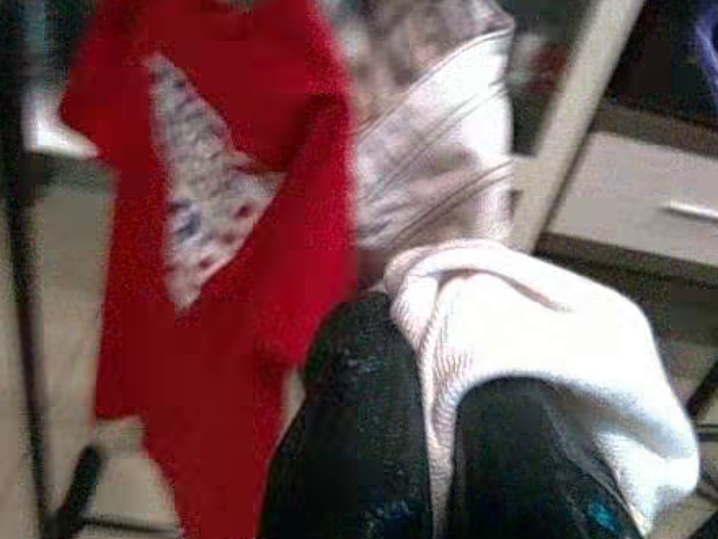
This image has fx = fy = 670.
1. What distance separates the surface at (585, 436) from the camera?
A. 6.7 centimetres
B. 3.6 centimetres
A
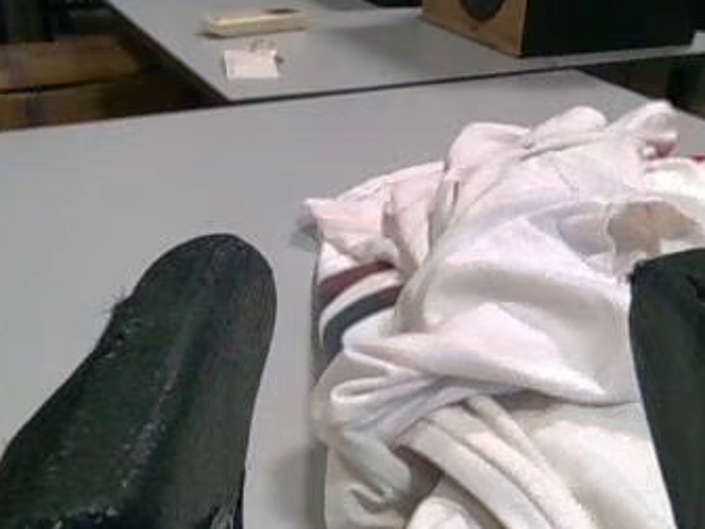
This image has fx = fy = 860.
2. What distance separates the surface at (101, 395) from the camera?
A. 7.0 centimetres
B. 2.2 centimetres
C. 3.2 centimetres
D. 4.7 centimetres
A
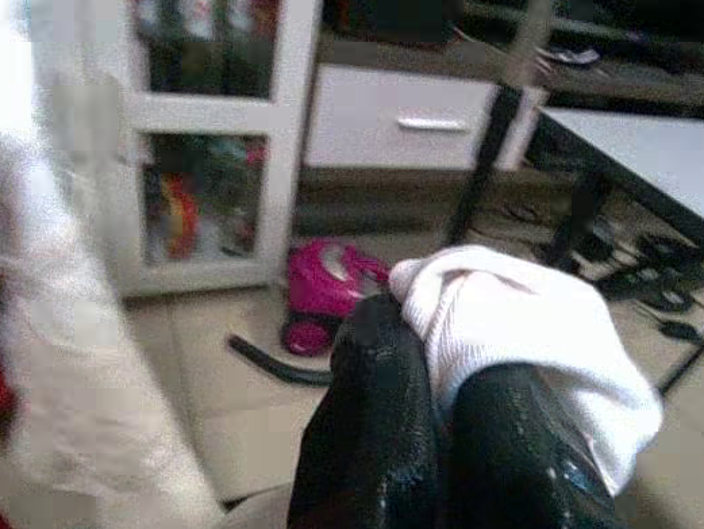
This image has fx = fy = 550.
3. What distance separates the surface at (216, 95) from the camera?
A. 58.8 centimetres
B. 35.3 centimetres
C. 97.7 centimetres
C
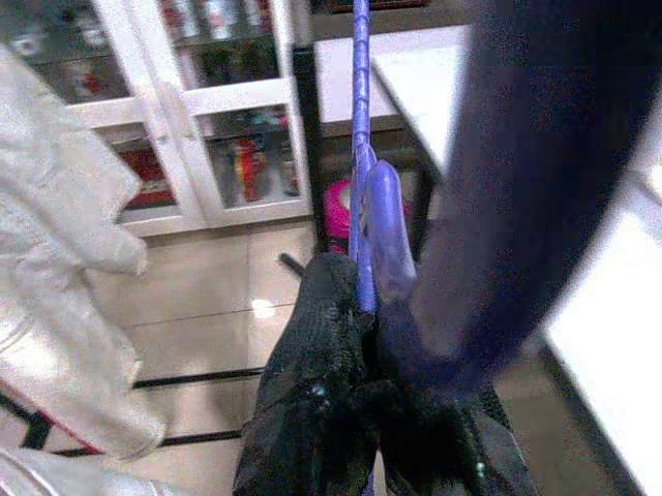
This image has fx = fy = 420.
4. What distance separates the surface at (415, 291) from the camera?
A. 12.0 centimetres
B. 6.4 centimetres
B
